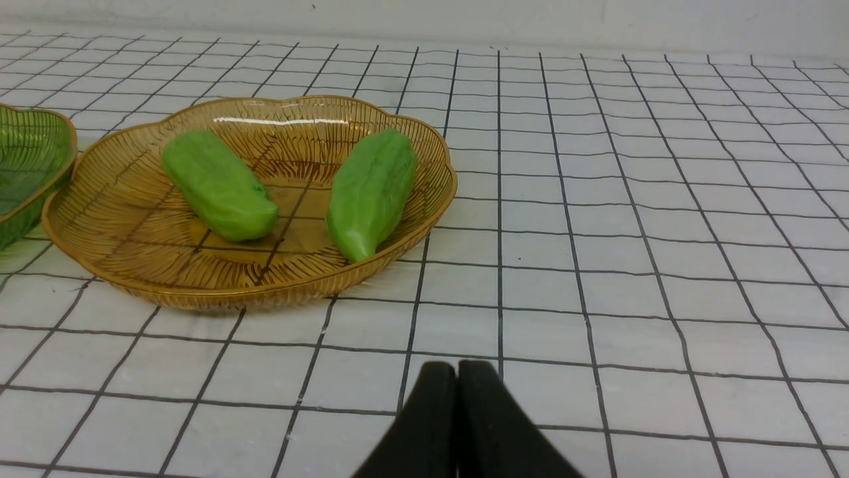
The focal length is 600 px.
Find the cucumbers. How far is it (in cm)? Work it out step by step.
Location: (219, 184)
Opposite edges: (192, 208), (247, 165)
Span in the image = sqrt((247 - 192)**2 + (208 - 165)**2) = 70 px
Actual span ~ 4.5 cm
Depth = focal length * actual span / span in the image = 600 * 4.5 / 70 = 38.6 cm
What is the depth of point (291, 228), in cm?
40.6
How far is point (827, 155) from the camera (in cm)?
51.0
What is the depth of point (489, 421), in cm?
9.1
